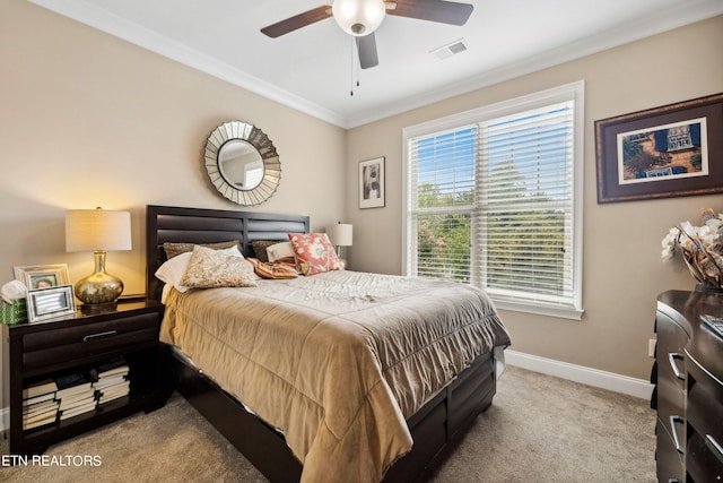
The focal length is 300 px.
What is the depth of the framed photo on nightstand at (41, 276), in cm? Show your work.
Edge pixels: (14, 278), (69, 275)
Physical span ~ 34.7 cm
Span in the image = sqrt((69 - 14)**2 + (278 - 275)**2) = 55 px
Depth = focal length * physical span / span in the image = 300 * 34.7 / 55 = 189.3 cm
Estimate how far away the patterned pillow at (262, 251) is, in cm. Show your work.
Edge pixels: (251, 242), (279, 242)
Physical span ~ 28.2 cm
Span in the image = 279 - 251 = 28 px
Depth = focal length * physical span / span in the image = 300 * 28.2 / 28 = 302.1 cm
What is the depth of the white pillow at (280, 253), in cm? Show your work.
Edge pixels: (266, 254), (293, 249)
Physical span ~ 28.1 cm
Span in the image = sqrt((293 - 266)**2 + (254 - 249)**2) = 27 px
Depth = focal length * physical span / span in the image = 300 * 28.1 / 27 = 312.2 cm
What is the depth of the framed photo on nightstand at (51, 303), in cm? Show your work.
Edge pixels: (26, 307), (74, 299)
Physical span ~ 28.8 cm
Span in the image = sqrt((74 - 26)**2 + (307 - 299)**2) = 49 px
Depth = focal length * physical span / span in the image = 300 * 28.8 / 49 = 176.3 cm
